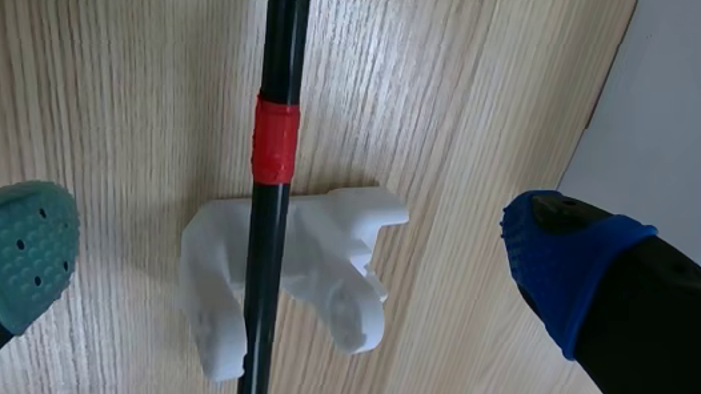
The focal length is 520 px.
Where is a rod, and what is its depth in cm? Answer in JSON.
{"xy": [269, 132], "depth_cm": 15.0}
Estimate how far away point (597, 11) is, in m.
0.221
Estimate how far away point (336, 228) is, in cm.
19.1
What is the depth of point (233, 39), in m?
0.164
